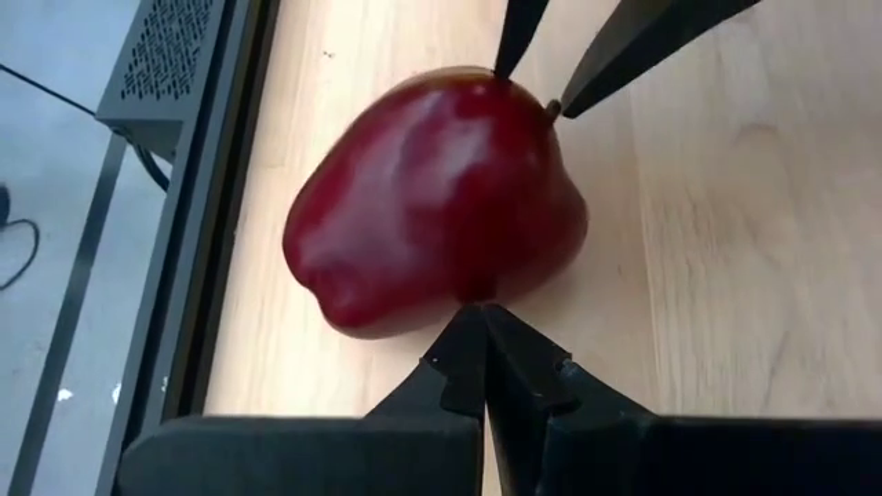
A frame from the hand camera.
What gripper opening do I need for the dark red apple? Answer in cm. Round it. 8 centimetres
